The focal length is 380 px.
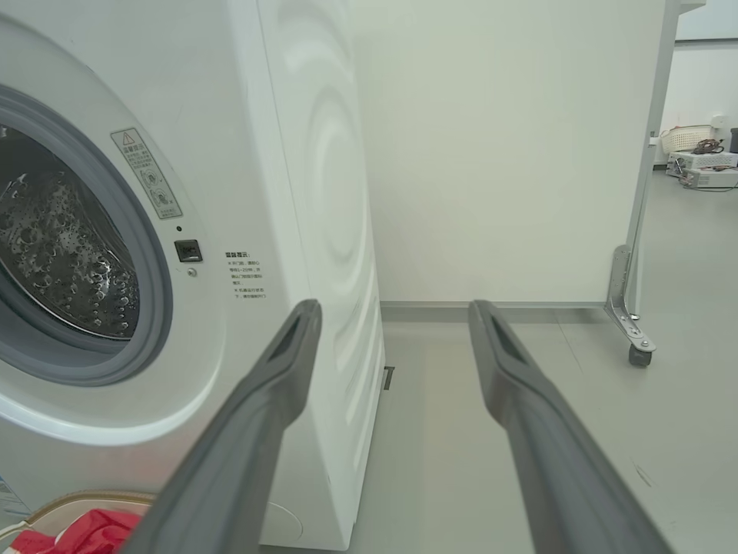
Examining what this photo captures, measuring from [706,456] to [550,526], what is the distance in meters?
0.827

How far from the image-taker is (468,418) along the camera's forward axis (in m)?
0.745

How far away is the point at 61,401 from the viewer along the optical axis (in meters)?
0.470

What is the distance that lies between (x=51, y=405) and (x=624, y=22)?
1093mm

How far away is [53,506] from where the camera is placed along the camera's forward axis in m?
0.479

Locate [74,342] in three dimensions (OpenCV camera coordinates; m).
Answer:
(-0.391, 0.088, 0.502)

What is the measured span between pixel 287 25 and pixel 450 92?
52.5 cm

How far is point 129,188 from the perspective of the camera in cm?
33.5

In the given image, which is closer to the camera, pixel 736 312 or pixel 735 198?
pixel 736 312

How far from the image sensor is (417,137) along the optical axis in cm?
82.7

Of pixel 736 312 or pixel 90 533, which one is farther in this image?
pixel 736 312

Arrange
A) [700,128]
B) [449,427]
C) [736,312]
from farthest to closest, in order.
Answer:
1. [700,128]
2. [736,312]
3. [449,427]

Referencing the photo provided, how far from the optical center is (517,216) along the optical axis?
2.856 feet

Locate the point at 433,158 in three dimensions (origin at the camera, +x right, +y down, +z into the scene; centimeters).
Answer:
(14.7, -26.3, 84.3)

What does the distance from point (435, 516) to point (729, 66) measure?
121.29 inches

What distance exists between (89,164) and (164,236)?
0.274 ft

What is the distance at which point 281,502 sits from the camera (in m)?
0.468

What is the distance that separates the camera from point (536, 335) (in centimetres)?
97.3

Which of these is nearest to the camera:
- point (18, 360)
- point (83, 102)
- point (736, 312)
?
point (83, 102)

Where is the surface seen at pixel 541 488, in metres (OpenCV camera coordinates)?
(0.029, 0.035, 0.061)

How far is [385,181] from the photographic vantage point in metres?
0.886

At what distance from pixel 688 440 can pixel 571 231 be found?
0.466 meters

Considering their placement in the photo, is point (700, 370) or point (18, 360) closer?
point (18, 360)
